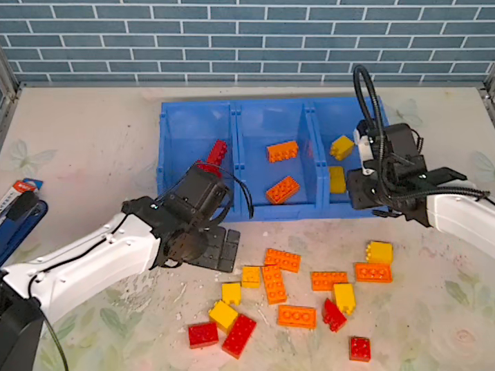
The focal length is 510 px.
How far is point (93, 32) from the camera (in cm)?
116.8
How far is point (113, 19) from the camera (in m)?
1.13
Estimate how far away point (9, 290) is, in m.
0.47
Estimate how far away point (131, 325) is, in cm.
87.6
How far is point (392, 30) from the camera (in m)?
1.16
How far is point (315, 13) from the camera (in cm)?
112.0
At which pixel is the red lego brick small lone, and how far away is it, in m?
(359, 349), 0.836 m
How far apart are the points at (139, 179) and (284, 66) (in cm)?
45.0
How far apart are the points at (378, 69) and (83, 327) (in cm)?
87.0
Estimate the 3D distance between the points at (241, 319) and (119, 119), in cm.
55.0
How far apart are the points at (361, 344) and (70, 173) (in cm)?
66.5
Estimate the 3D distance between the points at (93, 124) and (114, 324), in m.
0.47
